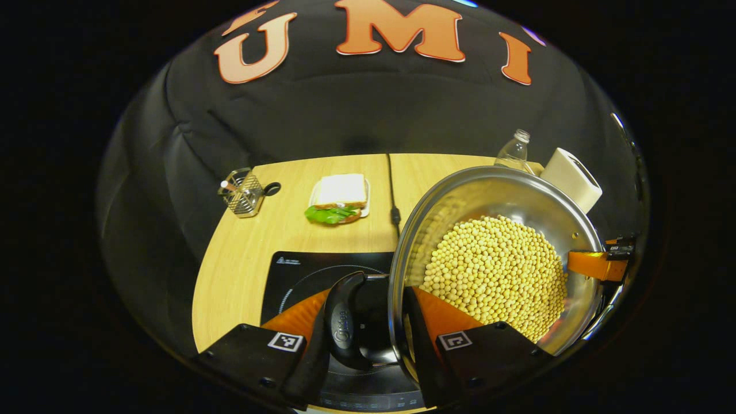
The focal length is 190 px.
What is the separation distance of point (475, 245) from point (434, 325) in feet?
0.405

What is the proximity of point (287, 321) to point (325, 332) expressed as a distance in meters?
0.025

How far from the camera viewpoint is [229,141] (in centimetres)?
42.5

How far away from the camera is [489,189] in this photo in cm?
16.3

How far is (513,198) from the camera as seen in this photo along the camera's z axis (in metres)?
0.166

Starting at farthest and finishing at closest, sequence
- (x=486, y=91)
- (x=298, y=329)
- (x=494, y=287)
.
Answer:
(x=486, y=91)
(x=494, y=287)
(x=298, y=329)

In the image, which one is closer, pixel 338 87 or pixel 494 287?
pixel 494 287

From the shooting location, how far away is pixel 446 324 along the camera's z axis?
0.078m

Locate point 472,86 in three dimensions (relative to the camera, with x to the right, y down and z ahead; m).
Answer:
(0.267, -0.354, 0.302)

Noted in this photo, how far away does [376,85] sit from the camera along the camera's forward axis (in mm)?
335

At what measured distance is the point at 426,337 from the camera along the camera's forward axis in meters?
0.068

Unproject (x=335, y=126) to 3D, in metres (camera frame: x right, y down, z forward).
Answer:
(-0.086, -0.244, 0.432)

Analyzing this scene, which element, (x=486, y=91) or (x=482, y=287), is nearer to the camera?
(x=482, y=287)

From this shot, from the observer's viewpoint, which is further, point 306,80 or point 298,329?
point 306,80

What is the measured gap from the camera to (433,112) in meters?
0.389

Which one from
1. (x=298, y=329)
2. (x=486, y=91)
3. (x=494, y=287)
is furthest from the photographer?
(x=486, y=91)

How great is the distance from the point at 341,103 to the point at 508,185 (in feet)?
1.336

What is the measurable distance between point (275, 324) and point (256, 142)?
1.831 ft

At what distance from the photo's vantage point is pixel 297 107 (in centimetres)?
37.2

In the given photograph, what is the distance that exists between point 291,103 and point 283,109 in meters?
0.028

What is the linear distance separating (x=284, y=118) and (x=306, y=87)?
0.383ft

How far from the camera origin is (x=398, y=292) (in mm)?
104

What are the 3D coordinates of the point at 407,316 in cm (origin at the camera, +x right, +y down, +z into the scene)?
(2.6, 8.1, 9.8)
